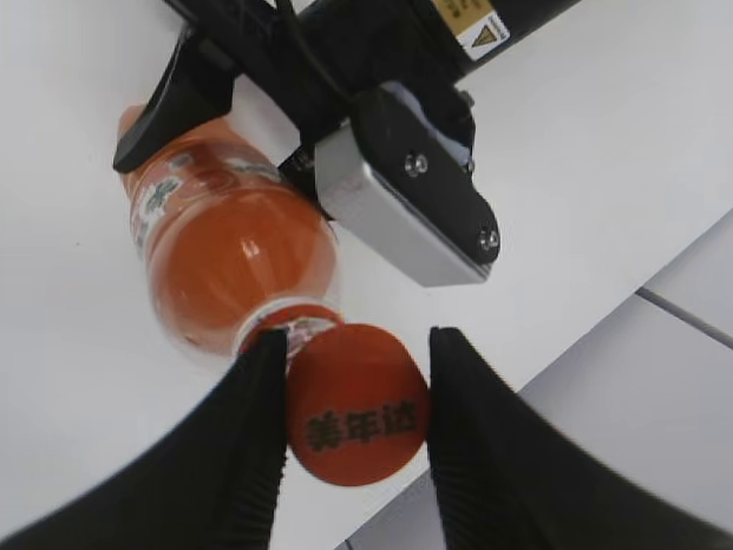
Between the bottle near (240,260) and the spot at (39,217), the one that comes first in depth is the bottle near (240,260).
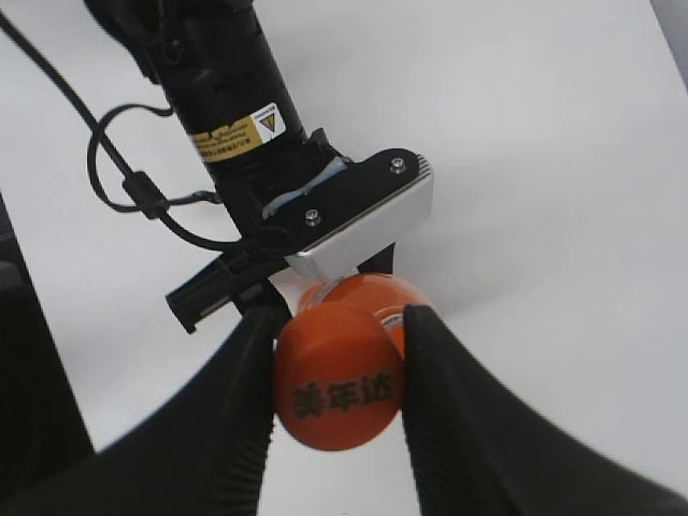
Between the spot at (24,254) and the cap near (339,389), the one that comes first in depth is the cap near (339,389).
